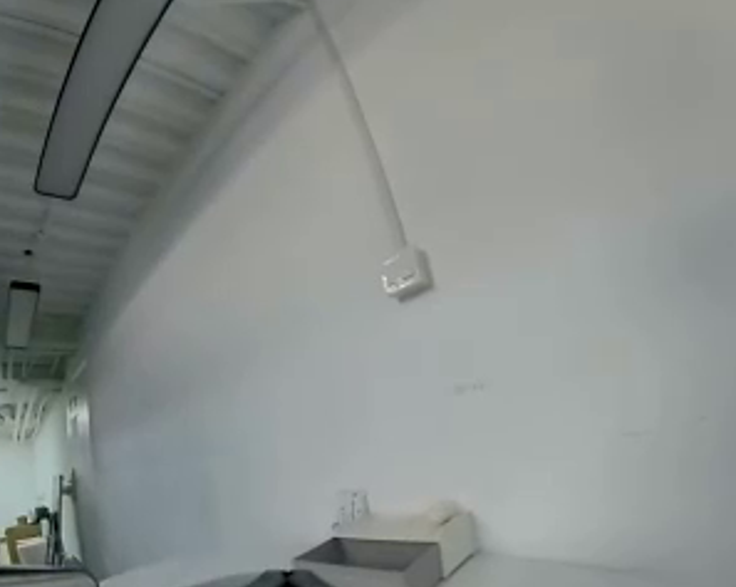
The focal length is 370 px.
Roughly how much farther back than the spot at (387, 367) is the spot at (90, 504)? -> 140.7 cm
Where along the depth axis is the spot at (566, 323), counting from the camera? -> 62.1 cm
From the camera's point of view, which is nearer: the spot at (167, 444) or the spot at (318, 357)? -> the spot at (318, 357)
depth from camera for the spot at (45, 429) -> 308.7 cm
